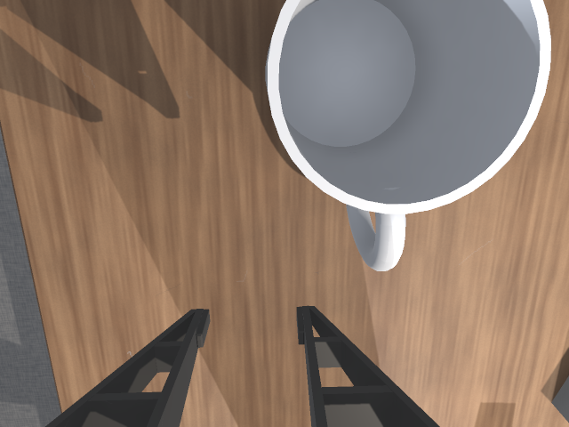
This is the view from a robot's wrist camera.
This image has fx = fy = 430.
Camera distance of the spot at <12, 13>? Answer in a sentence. The range from the camera to the spot at <12, 13> is 196 mm.
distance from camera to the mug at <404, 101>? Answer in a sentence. In camera coordinates, the mug at <404, 101> has a depth of 213 mm.
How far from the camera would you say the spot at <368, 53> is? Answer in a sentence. From the viewpoint of this photo, the spot at <368, 53> is 205 mm away.
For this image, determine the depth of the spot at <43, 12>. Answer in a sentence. The spot at <43, 12> has a depth from the camera of 196 mm.
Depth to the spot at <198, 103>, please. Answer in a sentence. Looking through the camera, the spot at <198, 103> is about 212 mm away.
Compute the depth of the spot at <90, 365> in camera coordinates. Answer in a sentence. The z-distance from the camera to the spot at <90, 365> is 257 mm.
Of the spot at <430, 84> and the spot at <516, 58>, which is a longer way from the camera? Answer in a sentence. For the spot at <430, 84> versus the spot at <516, 58>, the deeper object is the spot at <430, 84>.
